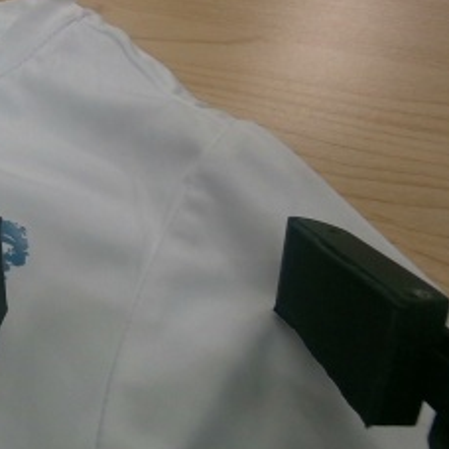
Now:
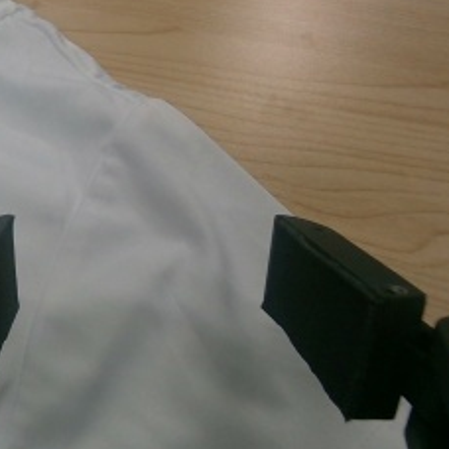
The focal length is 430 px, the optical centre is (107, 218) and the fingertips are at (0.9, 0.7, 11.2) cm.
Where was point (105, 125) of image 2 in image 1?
[189, 150]
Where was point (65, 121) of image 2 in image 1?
[141, 143]
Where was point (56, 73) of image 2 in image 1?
[129, 88]
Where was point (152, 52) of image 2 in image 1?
[234, 65]
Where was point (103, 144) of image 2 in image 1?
[186, 173]
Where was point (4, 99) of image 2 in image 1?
[71, 115]
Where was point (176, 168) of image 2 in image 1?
[271, 204]
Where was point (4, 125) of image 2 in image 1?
[71, 145]
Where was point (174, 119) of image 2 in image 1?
[269, 146]
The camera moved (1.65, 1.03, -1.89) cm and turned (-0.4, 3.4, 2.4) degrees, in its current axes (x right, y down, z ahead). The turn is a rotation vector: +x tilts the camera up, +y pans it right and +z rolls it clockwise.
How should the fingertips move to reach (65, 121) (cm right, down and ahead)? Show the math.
Match in image 1: (141, 143)
Lens distortion: small
Corrected for the turn = (141, 143) rotated by (0.4, -3.4, -2.4) degrees = (112, 139)
Parallax in x = 112 - 65 = 47 px
Pixels from centre = 112 - 107 = 5 px
Depth = (focal length * move right - pixels from centre * move ahead) / parallax = (430 * 1.65 - 5 * (-1.89)) / 47 = (709.5 - (-9.45)) / 47 = 718.95 / 47 = 15.3 cm
Right of the camera = (x - centre x) * depth / focal length = (65 - 107) * 15.3 / 430 = -1.5 cm
Down from the camera = (y - centre y) * depth / focal length = (121 - 218) * 15.3 / 430 = -3.5 cm
From the fingertips = (right, down, depth) - fingertips = (-1.5, -3.5, 15.3) - (0.9, 0.7, 11.2) = (-2.4, -4.2, 4.1) cm
Is that point where the fingertips would close? no
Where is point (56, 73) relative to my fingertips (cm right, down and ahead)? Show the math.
Match in image 1: (129, 88)
Lens distortion: small
Corrected for the turn = (129, 88) rotated by (0.4, -3.4, -2.4) degrees = (98, 85)
Parallax in x = 98 - 56 = 42 px
Pixels from centre = 98 - 107 = -9 px
Depth = (focal length * move right - pixels from centre * move ahead) / parallax = (430 * 1.65 - (-9) * (-1.89)) / 42 = (709.5 - 17.01) / 42 = 692.49 / 42 = 16.5 cm
Right of the camera = (x - centre x) * depth / focal length = (56 - 107) * 16.5 / 430 = -2.0 cm
Down from the camera = (y - centre y) * depth / focal length = (73 - 218) * 16.5 / 430 = -5.6 cm
From the fingertips = (right, down, depth) - fingertips = (-2.0, -5.6, 16.5) - (0.9, 0.7, 11.2) = (-2.9, -6.3, 5.3) cm
Is that point where the fingertips would close? no
